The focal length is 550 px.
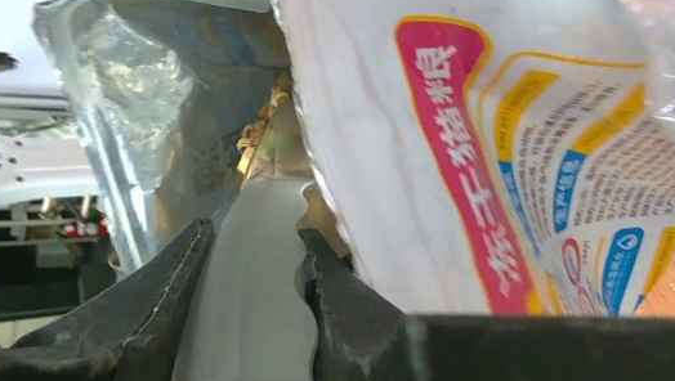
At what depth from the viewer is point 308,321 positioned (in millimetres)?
99

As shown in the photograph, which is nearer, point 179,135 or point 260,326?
point 260,326

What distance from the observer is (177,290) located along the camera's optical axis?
9.7 cm

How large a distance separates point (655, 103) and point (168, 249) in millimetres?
110

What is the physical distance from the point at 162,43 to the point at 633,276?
219 mm

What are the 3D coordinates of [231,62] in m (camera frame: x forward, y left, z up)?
(0.261, 0.052, 0.062)

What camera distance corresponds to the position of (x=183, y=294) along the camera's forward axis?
4.02 inches

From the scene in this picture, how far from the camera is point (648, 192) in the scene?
221 mm

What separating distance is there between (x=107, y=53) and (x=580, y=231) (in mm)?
196

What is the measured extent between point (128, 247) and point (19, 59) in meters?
0.65

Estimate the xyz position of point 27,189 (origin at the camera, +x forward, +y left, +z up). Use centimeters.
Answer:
(47.3, 28.1, 0.0)

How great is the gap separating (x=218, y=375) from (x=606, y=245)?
0.613 feet

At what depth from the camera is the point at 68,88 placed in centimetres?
21.0

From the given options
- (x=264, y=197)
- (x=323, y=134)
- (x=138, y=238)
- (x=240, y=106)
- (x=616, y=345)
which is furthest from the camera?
(x=240, y=106)

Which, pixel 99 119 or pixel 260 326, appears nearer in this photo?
pixel 260 326

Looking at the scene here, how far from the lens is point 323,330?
0.268 ft

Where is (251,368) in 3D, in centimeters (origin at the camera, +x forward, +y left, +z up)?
(8.7, 1.4, -2.8)

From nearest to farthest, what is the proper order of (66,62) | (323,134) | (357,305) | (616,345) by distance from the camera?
(616,345) < (357,305) < (323,134) < (66,62)

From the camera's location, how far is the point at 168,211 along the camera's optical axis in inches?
9.68

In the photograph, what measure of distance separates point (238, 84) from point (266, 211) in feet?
0.48

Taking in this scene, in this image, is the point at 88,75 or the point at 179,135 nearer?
the point at 88,75

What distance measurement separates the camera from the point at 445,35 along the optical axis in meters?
0.14

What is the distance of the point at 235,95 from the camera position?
10.70 inches
